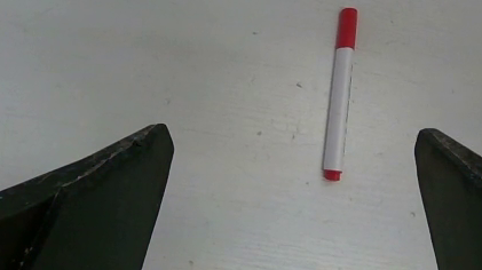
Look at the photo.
How far away does the red marker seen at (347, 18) sit from the point where this was shot? It's about 325 mm away.
In order to align with the red marker, should the arm translate left or right? Easy: right.
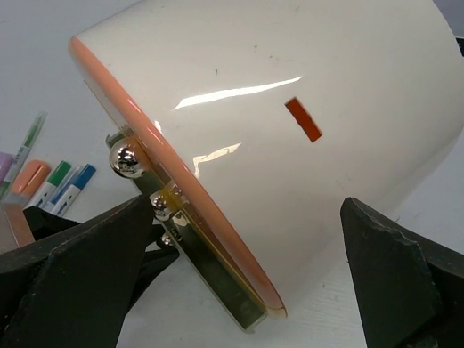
How far away does the orange-capped highlighter sit from the point where this was shot? It's about 404 mm away.
In order to align with the orange-capped highlighter, should the arm translate left or right? Easy: left.
